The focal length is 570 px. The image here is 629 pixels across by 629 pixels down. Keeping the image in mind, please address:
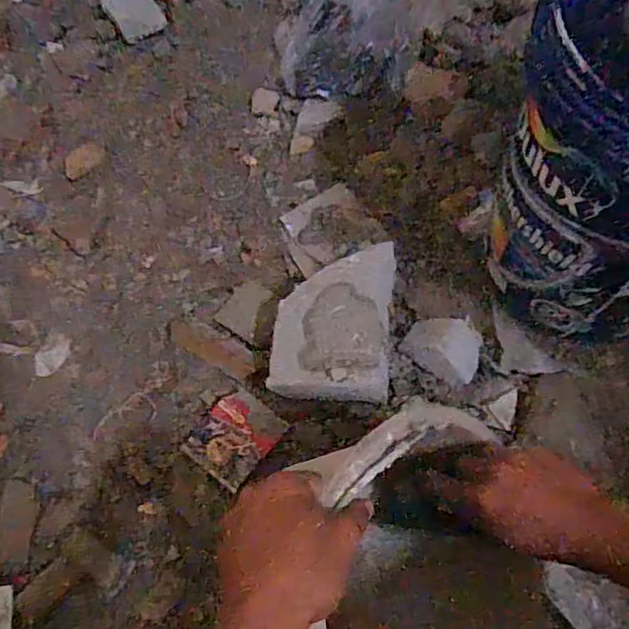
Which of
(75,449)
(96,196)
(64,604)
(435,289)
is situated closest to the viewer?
(64,604)

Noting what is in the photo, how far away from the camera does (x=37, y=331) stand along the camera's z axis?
2.597 ft

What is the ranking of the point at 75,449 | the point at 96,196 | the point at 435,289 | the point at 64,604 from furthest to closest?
the point at 96,196 → the point at 435,289 → the point at 75,449 → the point at 64,604

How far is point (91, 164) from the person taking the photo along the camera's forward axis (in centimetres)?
92.1

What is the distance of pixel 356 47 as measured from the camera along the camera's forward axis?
0.942m

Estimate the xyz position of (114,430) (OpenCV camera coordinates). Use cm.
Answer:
(-25.5, 14.8, 72.0)

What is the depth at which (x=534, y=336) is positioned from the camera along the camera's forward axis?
747 mm

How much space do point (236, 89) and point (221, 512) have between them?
0.695 m

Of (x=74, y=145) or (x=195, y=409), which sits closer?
(x=195, y=409)

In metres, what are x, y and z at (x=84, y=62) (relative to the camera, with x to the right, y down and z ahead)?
(-0.407, -0.445, 1.011)

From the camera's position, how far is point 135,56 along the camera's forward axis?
39.74 inches

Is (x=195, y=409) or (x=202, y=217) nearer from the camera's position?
(x=195, y=409)

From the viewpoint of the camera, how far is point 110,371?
2.486 feet

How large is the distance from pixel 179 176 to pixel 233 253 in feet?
0.563

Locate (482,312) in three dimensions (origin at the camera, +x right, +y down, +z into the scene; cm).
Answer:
(22.6, -0.2, 77.9)

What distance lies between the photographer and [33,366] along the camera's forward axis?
762mm

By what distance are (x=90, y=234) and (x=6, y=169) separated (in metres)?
0.215

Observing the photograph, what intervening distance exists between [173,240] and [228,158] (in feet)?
0.572

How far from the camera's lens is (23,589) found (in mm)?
597

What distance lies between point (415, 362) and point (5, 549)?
0.539 meters

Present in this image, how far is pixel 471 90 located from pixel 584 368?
486 millimetres

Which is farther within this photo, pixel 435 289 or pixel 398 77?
pixel 398 77

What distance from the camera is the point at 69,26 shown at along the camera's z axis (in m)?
1.043
